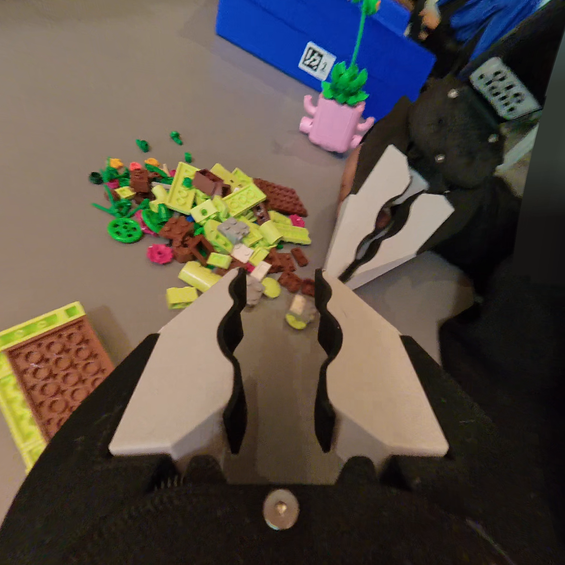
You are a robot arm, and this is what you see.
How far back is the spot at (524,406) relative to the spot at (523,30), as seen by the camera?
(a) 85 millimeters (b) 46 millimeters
b
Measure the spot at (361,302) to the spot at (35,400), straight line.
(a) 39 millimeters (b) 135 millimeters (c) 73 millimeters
b
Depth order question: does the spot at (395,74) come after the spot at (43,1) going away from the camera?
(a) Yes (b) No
a
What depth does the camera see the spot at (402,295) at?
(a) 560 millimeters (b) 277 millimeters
b
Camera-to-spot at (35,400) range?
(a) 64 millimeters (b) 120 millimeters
b
